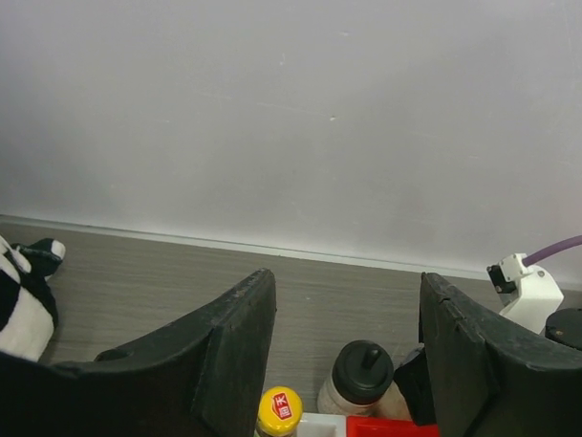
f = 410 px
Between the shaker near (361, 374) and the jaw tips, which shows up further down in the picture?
the shaker near (361, 374)
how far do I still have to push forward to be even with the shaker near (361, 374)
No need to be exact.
3 in
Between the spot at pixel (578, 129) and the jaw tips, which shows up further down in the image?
the jaw tips
